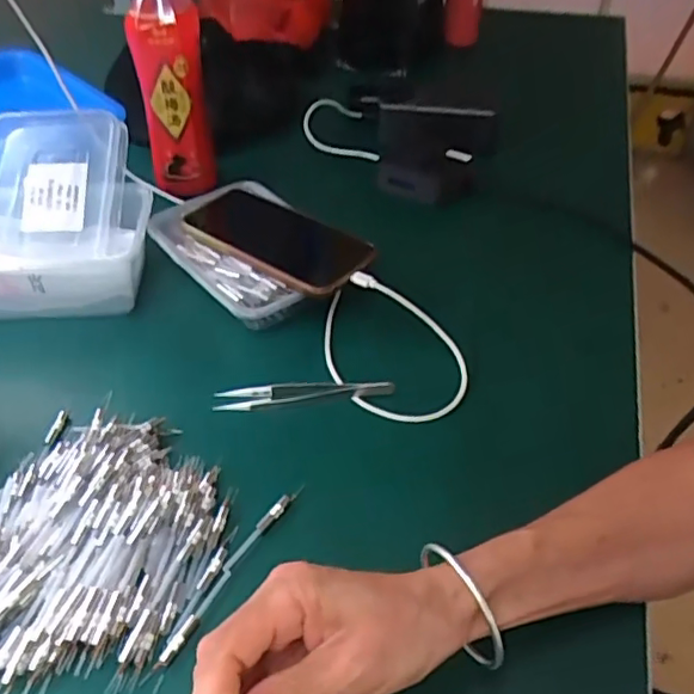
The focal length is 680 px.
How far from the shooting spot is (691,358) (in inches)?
65.08

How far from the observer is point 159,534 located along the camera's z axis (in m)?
0.385

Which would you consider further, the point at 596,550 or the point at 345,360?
the point at 345,360

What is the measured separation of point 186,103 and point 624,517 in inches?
20.44

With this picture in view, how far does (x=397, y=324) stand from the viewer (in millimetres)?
523

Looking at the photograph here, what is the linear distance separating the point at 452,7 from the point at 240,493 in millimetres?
826

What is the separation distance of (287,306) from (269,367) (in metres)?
0.055

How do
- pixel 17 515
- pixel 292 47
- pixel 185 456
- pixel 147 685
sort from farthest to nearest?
pixel 292 47
pixel 185 456
pixel 17 515
pixel 147 685

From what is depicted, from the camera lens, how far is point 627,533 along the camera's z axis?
35.0 cm

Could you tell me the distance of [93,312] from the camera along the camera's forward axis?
0.557 m

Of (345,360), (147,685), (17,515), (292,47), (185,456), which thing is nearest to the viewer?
(147,685)

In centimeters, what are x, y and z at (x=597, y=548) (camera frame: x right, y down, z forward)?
(12.4, 10.1, 34.4)

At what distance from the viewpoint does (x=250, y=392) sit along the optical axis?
1.584 feet

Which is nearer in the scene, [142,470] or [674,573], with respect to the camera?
[674,573]

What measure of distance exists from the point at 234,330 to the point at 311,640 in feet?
1.044

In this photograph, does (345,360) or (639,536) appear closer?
(639,536)

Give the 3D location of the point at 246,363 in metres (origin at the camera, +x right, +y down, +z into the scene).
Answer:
(-0.084, 0.014, 0.558)

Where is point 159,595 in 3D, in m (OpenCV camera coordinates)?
(-0.104, 0.137, 0.364)

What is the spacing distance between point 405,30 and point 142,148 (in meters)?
0.394

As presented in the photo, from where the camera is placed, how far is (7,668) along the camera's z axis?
333 millimetres

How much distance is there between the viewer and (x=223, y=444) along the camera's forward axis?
0.452 meters

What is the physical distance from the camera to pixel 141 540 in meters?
0.374

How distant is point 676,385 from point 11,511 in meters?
1.585
